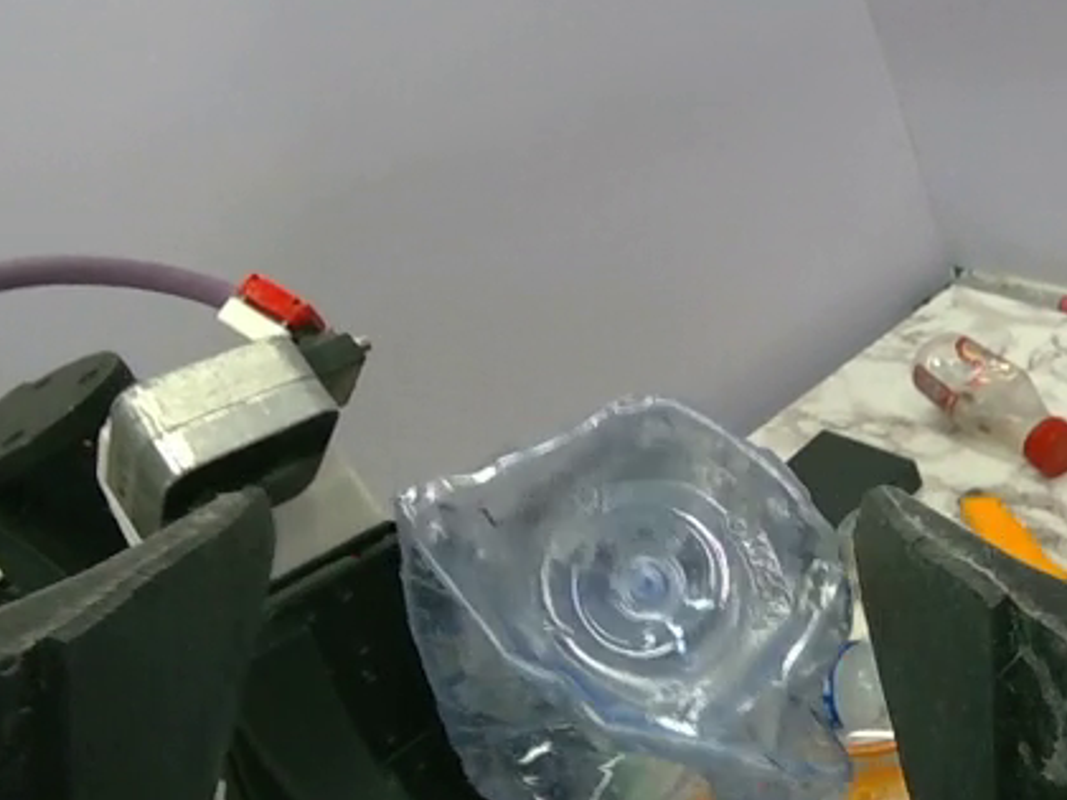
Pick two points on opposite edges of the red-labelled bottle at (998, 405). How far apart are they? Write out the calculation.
True size ~ 5.7 cm
Endpoints: (982, 433), (1020, 370)
Apparent size = sqrt((1020 - 982)**2 + (433 - 370)**2) = 74 px
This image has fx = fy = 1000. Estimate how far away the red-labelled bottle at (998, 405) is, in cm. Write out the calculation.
Depth = focal length * true size / apparent size = 1000 * 5.7 / 74 = 77.0 cm
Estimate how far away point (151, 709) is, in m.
0.108
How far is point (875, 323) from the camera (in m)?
1.013
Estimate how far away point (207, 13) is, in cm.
67.2
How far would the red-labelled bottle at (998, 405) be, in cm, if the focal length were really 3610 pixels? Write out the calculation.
Depth = focal length * true size / apparent size = 3610 * 5.7 / 74 = 278.1 cm
